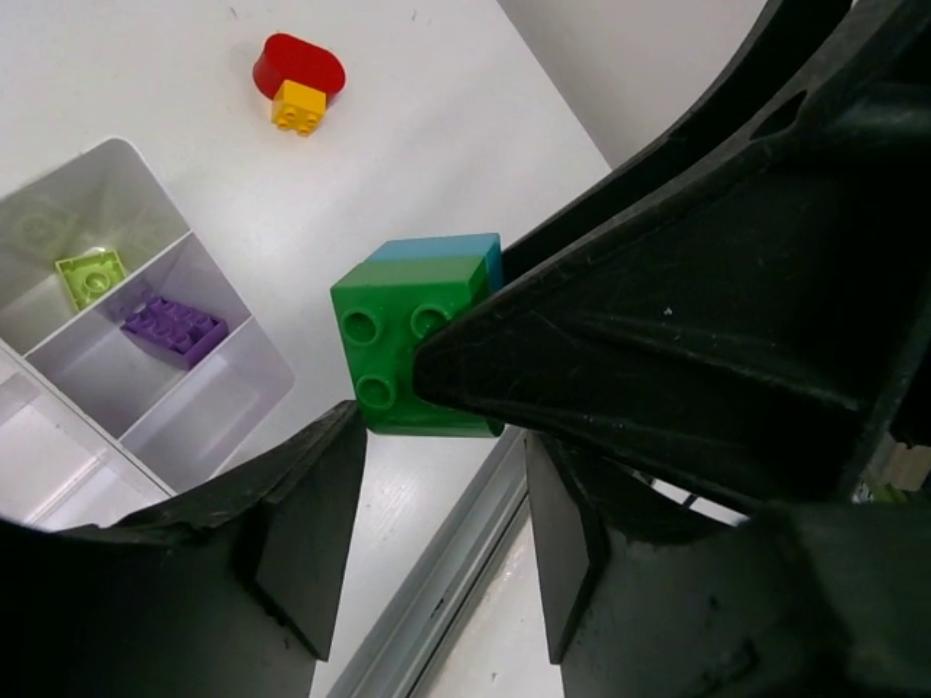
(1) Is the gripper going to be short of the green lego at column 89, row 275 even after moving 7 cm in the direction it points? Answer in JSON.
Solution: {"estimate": true}
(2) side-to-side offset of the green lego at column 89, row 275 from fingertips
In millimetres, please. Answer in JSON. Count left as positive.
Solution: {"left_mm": 214}
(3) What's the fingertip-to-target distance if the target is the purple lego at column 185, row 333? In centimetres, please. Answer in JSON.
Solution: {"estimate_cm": 24.2}
